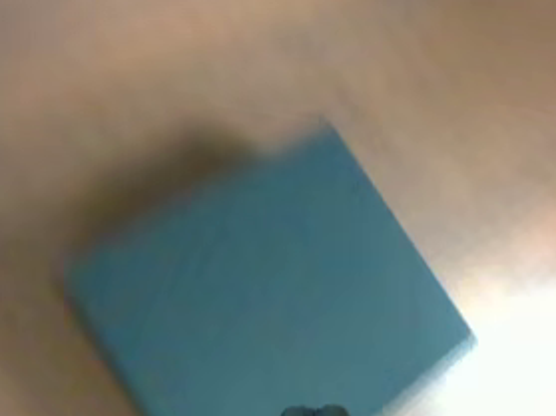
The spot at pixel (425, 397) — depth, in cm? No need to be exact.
Approximately 50 centimetres
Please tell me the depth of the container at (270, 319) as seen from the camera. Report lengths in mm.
Approximately 400 millimetres
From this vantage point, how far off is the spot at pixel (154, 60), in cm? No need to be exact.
Approximately 53 centimetres
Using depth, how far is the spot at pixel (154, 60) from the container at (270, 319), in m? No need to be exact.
Approximately 0.24 metres
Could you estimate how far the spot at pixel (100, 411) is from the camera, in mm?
Approximately 435 millimetres
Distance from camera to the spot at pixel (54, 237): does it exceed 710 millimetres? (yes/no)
No
